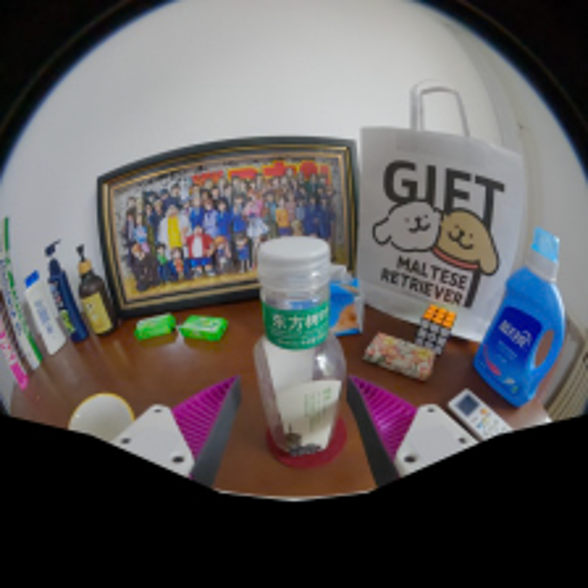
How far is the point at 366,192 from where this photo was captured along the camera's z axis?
0.367 metres

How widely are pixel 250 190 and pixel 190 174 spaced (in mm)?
136

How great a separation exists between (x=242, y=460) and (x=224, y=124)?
61.1 centimetres

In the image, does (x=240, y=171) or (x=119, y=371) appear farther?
(x=240, y=171)

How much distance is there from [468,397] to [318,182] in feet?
1.602

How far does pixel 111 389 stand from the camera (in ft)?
0.807

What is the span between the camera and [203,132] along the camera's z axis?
15.56 inches

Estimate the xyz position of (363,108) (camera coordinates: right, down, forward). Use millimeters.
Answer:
(187, -505, 452)

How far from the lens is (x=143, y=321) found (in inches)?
14.90

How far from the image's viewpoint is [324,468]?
0.586 feet

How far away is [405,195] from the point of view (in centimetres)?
31.8

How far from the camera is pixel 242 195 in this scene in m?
0.430

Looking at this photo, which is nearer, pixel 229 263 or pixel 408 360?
pixel 408 360

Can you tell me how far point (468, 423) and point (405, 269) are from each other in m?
0.275

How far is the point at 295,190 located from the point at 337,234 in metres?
0.138

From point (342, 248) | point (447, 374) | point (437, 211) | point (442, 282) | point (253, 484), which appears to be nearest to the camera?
point (253, 484)

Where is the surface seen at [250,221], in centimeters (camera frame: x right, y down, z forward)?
(-9.2, -14.5, 44.9)

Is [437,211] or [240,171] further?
[240,171]

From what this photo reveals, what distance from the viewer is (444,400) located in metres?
0.231

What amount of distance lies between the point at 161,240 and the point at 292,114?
1.386 ft

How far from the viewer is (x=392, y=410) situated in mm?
98

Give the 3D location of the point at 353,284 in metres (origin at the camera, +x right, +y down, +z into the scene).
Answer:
(0.091, -0.013, 0.357)

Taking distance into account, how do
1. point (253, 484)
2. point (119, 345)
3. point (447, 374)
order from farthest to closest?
1. point (119, 345)
2. point (447, 374)
3. point (253, 484)
